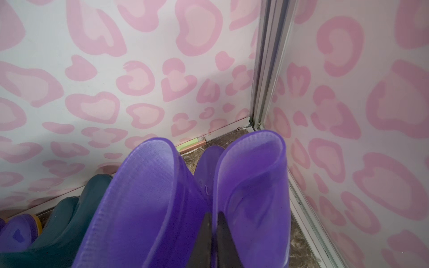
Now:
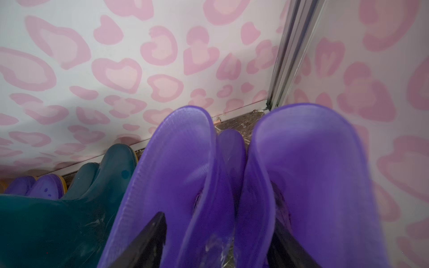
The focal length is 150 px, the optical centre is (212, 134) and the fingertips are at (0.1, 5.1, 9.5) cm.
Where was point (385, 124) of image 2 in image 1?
[354, 141]
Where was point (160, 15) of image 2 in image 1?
[133, 51]
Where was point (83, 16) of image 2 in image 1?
[53, 57]
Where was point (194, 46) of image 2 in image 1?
[171, 76]
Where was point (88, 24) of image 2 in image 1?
[58, 64]
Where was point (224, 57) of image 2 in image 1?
[202, 83]
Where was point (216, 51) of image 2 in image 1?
[194, 79]
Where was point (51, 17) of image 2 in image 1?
[18, 60]
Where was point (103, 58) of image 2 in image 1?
[77, 93]
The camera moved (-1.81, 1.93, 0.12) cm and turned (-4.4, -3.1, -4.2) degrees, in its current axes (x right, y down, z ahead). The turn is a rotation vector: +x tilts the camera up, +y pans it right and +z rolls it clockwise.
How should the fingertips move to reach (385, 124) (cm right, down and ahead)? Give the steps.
Same point in image 1: (354, 141)
Lens distortion: small, but non-square pixels can throw off triangulation
Estimated depth ≈ 18.1 cm
Right of the camera ≈ 21.0 cm
Down from the camera ≈ -1.1 cm
From the fingertips = (right, down, depth) − fingertips = (21.0, -1.1, 18.1) − (0.1, 5.1, 9.5) = (20.9, -6.2, 8.6) cm
Is that point where the fingertips would close? no
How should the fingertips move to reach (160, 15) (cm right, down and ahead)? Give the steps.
Same point in image 1: (133, 51)
Lens distortion: small, but non-square pixels can throw off triangulation
Estimated depth ≈ 19.7 cm
Right of the camera ≈ -6.9 cm
Down from the camera ≈ -14.6 cm
From the fingertips = (right, down, depth) − fingertips = (-6.9, -14.6, 19.7) − (0.1, 5.1, 9.5) = (-7.0, -19.7, 10.2) cm
Is that point where the fingertips would close? no
